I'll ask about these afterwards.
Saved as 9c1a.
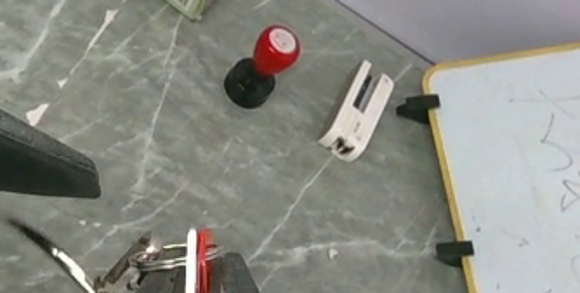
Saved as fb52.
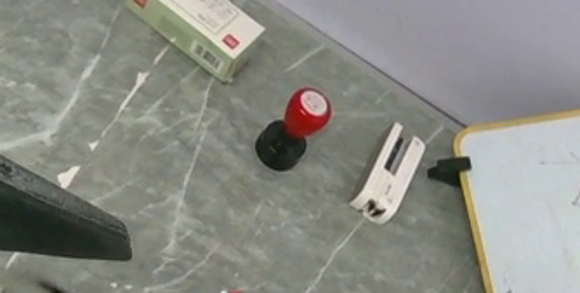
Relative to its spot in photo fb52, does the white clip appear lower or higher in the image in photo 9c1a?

Higher.

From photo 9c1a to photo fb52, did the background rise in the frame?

No.

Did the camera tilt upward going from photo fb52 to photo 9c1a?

No.

